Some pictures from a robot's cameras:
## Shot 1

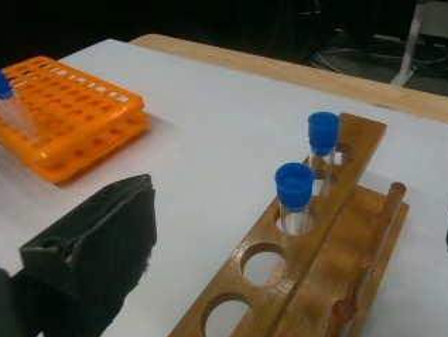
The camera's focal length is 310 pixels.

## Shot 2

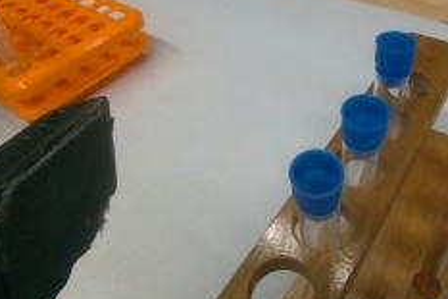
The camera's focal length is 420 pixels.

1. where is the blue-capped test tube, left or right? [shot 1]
right
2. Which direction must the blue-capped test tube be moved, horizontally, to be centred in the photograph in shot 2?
left
